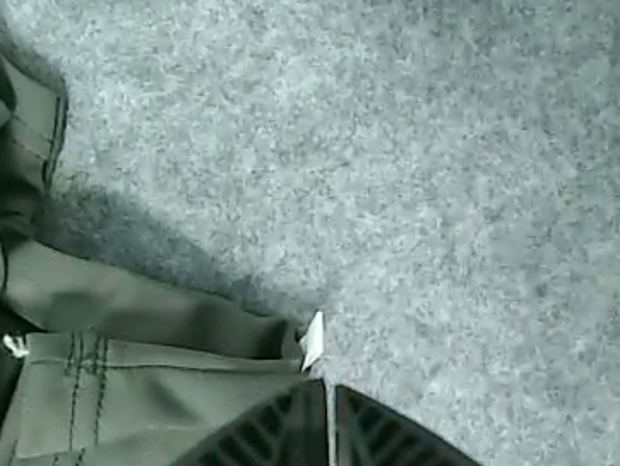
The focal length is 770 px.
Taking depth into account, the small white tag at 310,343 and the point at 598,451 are 9 cm apart.
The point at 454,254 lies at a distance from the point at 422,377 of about 4 cm.
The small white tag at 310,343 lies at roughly 23 cm from the camera.
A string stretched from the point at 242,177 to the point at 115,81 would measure 4 cm.
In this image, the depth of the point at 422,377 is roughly 23 cm.
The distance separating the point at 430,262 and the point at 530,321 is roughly 3 cm.
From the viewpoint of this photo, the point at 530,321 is 22 cm away.
